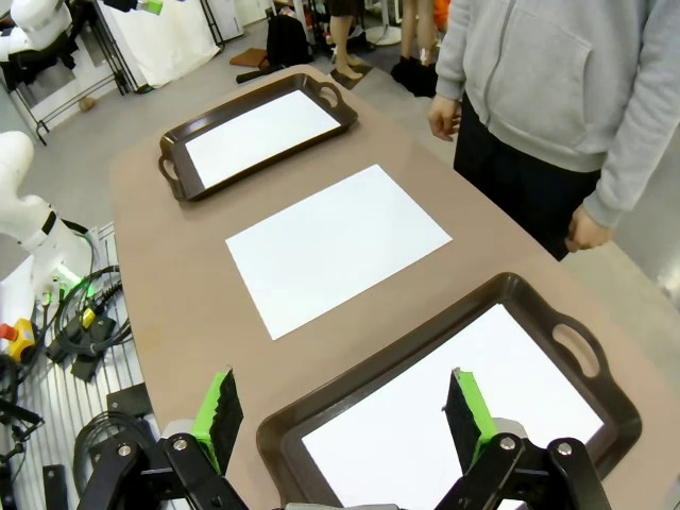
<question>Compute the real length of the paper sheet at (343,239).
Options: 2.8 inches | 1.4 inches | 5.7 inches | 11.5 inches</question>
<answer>11.5 inches</answer>
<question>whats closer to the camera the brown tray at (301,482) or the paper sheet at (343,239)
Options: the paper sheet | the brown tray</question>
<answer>the brown tray</answer>
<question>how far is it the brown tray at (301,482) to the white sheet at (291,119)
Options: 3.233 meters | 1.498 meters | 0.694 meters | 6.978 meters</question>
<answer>0.694 meters</answer>
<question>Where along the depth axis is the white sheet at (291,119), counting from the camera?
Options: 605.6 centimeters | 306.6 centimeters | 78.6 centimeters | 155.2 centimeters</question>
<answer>78.6 centimeters</answer>
